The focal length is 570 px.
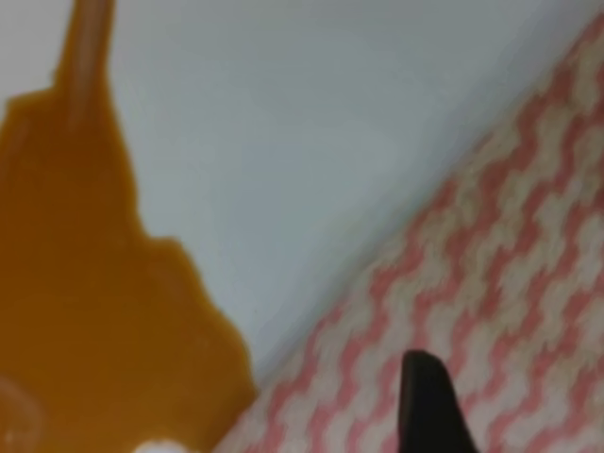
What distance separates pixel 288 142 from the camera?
0.206 m

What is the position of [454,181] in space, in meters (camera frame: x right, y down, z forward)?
(0.056, -0.021, 0.199)

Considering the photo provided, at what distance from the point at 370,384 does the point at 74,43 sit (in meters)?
0.162

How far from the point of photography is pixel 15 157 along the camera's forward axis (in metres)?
0.211

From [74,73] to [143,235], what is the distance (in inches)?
2.49

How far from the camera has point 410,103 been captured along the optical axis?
20.3cm

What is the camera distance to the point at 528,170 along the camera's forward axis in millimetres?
194

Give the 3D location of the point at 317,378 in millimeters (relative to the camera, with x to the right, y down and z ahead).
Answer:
(9, 49, 207)

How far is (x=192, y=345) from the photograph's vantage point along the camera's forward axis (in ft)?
0.694

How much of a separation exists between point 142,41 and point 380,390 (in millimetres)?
151

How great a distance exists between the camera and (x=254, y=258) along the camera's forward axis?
209 mm

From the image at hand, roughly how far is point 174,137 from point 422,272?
0.331 ft

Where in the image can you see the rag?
(491, 283)

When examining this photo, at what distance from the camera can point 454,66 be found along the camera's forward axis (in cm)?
20.1

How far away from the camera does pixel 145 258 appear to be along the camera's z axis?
211 millimetres

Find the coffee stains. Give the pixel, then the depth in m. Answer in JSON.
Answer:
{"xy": [86, 283], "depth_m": 0.212}
